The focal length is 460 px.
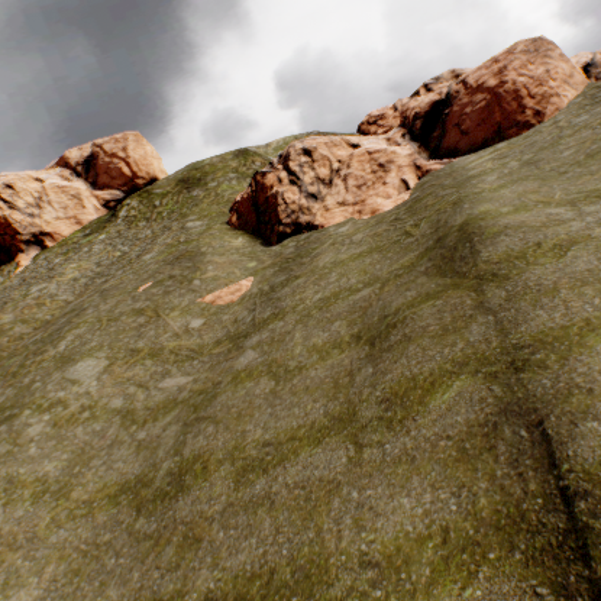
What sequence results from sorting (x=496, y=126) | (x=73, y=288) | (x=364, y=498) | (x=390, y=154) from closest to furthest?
(x=364, y=498) → (x=496, y=126) → (x=390, y=154) → (x=73, y=288)

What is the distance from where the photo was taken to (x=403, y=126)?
29.9m

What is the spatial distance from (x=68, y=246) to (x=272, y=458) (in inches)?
1782

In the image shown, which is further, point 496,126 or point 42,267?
point 42,267

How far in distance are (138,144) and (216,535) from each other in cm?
5716

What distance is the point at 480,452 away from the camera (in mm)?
7393

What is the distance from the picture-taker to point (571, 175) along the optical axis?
1453cm

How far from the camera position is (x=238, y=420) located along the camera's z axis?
42.0 ft

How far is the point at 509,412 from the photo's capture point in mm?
7566

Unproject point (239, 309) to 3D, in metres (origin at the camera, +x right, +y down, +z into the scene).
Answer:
(-2.65, 0.27, 20.83)

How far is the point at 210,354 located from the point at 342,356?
713cm

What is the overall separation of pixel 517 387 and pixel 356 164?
75.8ft

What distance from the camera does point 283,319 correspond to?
16923 millimetres

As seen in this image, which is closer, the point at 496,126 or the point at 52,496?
the point at 52,496

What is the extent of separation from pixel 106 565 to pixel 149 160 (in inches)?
2150

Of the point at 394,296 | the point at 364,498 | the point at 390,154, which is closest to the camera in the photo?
the point at 364,498

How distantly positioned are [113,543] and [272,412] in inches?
175

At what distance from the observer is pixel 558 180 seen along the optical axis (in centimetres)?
1460

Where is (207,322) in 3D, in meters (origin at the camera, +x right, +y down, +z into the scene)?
(-4.11, 0.85, 21.27)

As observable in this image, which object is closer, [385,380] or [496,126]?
[385,380]

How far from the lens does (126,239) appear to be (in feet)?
143

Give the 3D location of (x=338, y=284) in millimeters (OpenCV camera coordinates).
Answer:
(1423, -667, 17200)

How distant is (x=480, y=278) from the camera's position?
11.3m
